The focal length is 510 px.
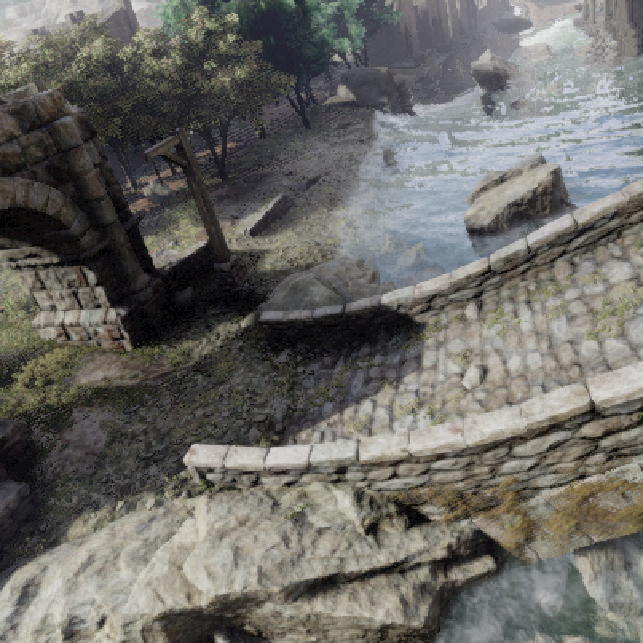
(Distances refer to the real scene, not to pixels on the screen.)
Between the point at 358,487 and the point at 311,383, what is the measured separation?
2.81m

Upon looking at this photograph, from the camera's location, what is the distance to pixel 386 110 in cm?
4102

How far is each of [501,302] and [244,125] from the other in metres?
42.9

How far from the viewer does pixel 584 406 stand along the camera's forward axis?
5735mm

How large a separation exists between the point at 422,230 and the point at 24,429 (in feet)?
47.0

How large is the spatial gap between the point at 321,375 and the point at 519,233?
29.5 ft

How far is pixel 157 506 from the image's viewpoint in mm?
8377

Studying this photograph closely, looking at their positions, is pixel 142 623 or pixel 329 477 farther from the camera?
pixel 329 477

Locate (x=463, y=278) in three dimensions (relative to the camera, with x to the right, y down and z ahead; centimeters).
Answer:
(247, -82, 936)

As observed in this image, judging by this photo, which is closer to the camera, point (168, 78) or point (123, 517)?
point (123, 517)

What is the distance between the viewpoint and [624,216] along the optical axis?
8195 millimetres

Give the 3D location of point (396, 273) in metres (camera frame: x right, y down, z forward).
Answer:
(2.30, -1.61, 16.47)

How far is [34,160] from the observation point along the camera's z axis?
9748mm

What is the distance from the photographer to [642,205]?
8043mm

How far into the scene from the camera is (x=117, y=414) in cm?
1055

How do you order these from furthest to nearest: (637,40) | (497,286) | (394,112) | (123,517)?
(637,40) → (394,112) → (497,286) → (123,517)

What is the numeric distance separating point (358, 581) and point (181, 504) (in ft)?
10.0

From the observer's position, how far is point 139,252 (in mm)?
12782

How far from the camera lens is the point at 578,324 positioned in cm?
762

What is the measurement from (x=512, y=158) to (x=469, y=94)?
24.2 m

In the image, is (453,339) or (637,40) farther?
(637,40)

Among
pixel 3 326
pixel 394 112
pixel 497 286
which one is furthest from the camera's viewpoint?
pixel 394 112

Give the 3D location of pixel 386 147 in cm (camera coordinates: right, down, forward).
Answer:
(372, -1024, 2929)
